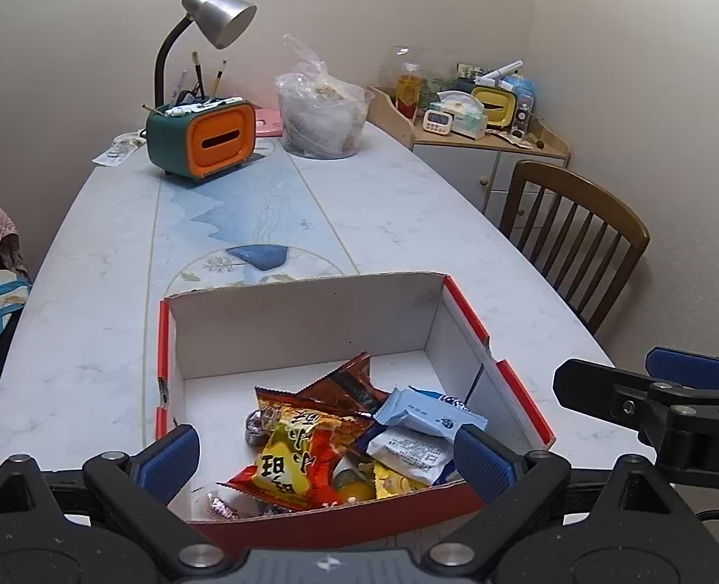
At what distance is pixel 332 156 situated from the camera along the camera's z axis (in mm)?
959

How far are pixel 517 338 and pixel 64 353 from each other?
569 mm

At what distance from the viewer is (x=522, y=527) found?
0.07 m

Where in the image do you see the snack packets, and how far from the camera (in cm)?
[309, 450], 28.4 cm

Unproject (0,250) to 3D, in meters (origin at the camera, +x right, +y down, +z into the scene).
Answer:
(-1.007, -0.146, 0.893)

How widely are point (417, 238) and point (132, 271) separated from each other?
44.9 centimetres

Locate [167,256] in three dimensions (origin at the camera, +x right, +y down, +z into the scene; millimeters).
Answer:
(-283, -57, 589)

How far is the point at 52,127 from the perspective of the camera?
0.98m

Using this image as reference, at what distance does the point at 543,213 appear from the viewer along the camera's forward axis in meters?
1.21

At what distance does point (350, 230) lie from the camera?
700 millimetres

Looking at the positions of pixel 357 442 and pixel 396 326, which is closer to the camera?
pixel 357 442

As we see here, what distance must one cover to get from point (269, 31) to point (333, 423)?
1184mm

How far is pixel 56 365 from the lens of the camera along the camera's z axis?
39.7 cm

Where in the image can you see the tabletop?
(104, 301)

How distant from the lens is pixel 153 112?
0.72 m

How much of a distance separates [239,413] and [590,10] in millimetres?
1494

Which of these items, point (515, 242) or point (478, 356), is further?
point (515, 242)

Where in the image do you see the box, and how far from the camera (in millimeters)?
(298, 313), 406 millimeters

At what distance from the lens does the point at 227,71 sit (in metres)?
1.11

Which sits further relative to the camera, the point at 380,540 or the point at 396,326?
the point at 396,326
